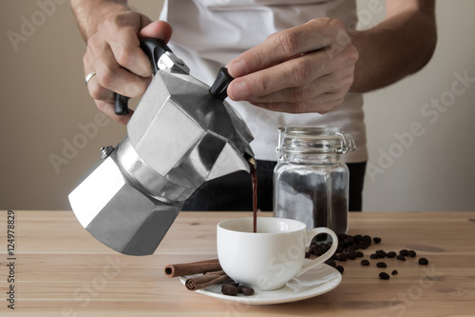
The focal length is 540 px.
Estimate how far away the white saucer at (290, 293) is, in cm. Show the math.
Edge pixels: (199, 293), (334, 267)
Physical span ≈ 14.1 cm
Span in pixels = √((334 − 199)² + (293 − 267)²) = 137 px
Distance from the camera = focal length × physical span ÷ span in pixels = 540 × 14.1 ÷ 137 = 55.6 cm
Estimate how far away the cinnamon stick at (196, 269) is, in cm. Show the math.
Edge pixels: (164, 272), (220, 264)
Physical span ≈ 6.3 cm
Span in pixels = √((220 − 164)² + (272 − 264)²) = 57 px
Distance from the camera = focal length × physical span ÷ span in pixels = 540 × 6.3 ÷ 57 = 59.7 cm
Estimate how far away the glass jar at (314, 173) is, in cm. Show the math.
Edge pixels: (310, 126), (310, 229)
Physical span ≈ 15.9 cm
Span in pixels = 229 − 126 = 103 px
Distance from the camera = focal length × physical span ÷ span in pixels = 540 × 15.9 ÷ 103 = 83.4 cm
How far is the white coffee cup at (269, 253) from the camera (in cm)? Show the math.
Edge pixels: (216, 249), (337, 249)
Physical span ≈ 12.5 cm
Span in pixels = 337 − 216 = 121 px
Distance from the camera = focal length × physical span ÷ span in pixels = 540 × 12.5 ÷ 121 = 55.8 cm
